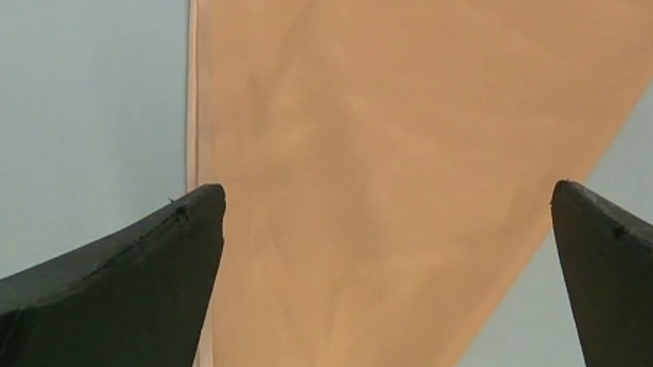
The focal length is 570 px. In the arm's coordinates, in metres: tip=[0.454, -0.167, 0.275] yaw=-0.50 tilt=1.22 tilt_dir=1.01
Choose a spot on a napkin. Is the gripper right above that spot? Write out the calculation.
Napkin: pixel (389, 169)
Spot straight below the gripper: (332, 278)
Gap right in the picture ≈ 0.039 m
Gap up in the picture ≈ 0.077 m
Picture right, in the arm's axes = (cos(yaw), sin(yaw)) = (cos(-0.50), sin(-0.50)) = (0.878, -0.479)
Picture up, in the arm's axes = (-sin(yaw), cos(yaw)) = (0.479, 0.878)
Move = gap right × picture right + gap up × picture up = 0.039 × (0.878, -0.479) + 0.077 × (0.479, 0.878) = (0.071, 0.049) m
Target = tip + move = (0.454, -0.167) + (0.071, 0.049) = (0.525, -0.118) m
Length of the move = √(0.071² + 0.049²) = 0.086 m
Lined up (within 0.02 m)? 0.086 ≥ 0.02, so no
